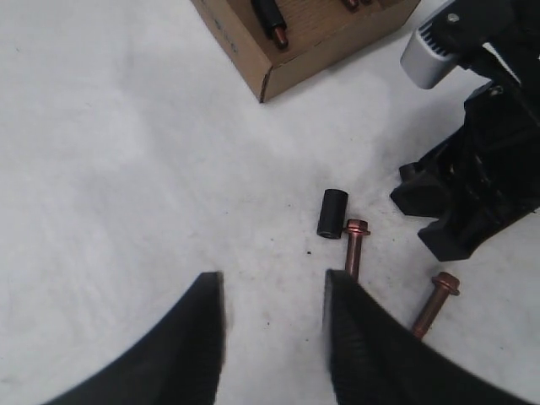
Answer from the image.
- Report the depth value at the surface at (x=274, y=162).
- Approx. 31.2 centimeters
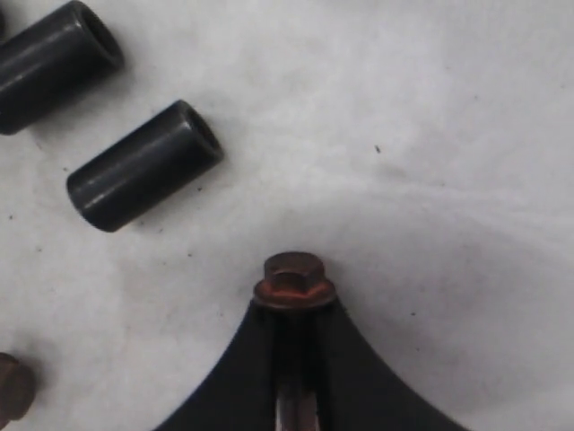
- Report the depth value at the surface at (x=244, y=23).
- Approx. 10.6 centimeters
